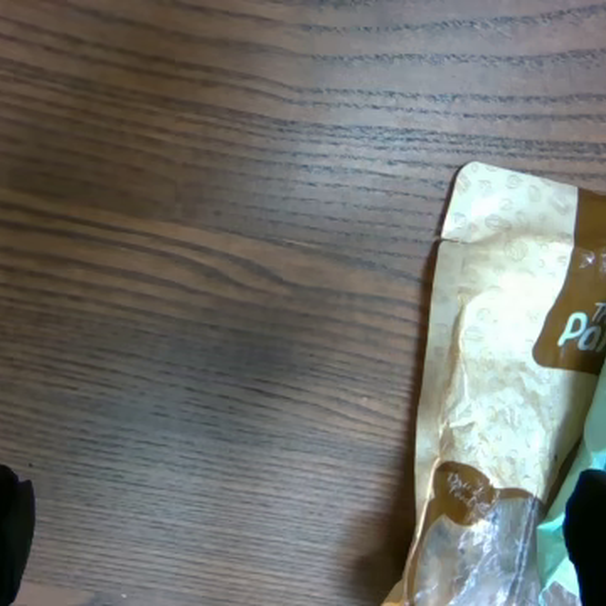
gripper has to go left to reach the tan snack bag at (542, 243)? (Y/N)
N

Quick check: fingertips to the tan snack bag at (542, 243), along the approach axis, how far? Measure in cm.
10.7 cm

